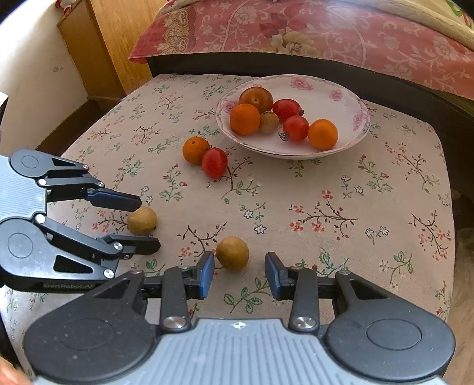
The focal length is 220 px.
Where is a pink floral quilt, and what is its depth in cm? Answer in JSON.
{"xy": [372, 39], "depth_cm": 20.0}
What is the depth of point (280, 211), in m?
0.192
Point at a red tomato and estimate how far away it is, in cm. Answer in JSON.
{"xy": [214, 159], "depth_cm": 21.2}
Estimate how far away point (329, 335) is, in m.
0.049
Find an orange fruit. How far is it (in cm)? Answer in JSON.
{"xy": [244, 115], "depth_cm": 21.9}
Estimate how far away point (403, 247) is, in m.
0.149
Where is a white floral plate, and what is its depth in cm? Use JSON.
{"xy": [323, 99], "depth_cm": 26.1}
